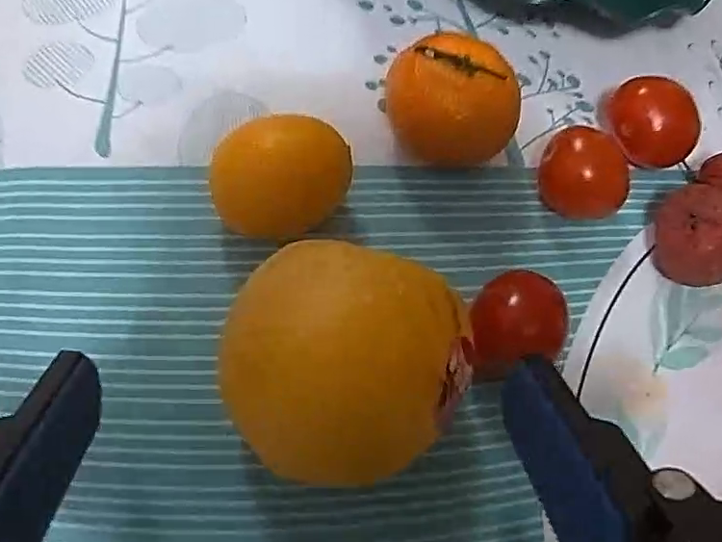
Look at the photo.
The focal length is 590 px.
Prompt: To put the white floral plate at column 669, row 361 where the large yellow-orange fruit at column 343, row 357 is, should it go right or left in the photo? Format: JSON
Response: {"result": "left"}

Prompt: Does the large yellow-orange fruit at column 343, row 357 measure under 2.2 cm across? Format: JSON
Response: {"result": false}

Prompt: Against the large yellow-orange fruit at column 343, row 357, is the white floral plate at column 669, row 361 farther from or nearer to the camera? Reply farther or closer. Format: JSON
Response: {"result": "farther"}

